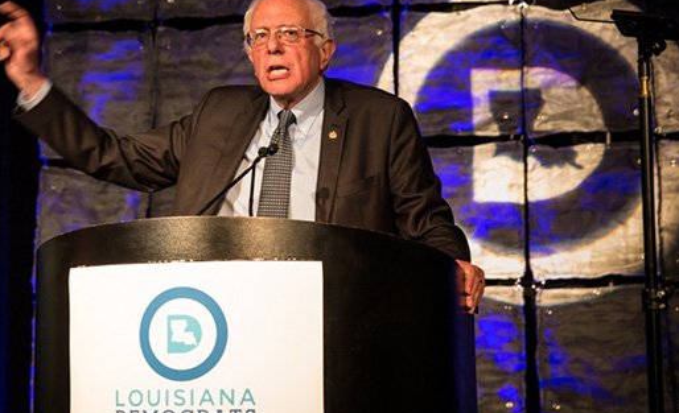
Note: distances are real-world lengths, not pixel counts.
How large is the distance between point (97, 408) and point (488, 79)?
157 inches

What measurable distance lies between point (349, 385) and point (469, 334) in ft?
2.85

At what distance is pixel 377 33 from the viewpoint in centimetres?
703

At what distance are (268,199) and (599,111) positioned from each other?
2318mm

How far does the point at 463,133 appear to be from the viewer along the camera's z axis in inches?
269

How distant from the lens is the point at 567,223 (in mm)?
6600

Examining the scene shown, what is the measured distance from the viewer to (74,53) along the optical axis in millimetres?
7349

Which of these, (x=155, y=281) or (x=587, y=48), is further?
(x=587, y=48)

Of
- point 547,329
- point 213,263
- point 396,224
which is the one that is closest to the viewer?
point 213,263

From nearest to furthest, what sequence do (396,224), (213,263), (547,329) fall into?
1. (213,263)
2. (396,224)
3. (547,329)

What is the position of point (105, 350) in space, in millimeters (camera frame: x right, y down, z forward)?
(-368, 226, 3016)

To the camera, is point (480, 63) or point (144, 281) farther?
point (480, 63)

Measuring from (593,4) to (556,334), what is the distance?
3.67 ft

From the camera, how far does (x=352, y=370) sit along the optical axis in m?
3.02

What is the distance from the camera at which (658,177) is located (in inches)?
259

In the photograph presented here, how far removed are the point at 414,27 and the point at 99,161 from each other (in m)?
2.38

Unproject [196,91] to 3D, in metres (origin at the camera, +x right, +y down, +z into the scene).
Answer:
(-0.53, -0.43, 7.15)

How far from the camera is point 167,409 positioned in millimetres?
2922

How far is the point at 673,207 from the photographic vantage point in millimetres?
6512

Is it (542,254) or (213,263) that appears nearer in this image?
(213,263)

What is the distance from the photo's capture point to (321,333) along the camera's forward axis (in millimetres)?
2987

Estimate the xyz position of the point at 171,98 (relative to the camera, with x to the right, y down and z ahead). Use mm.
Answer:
(-630, -405, 7192)

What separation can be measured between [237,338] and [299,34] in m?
2.14
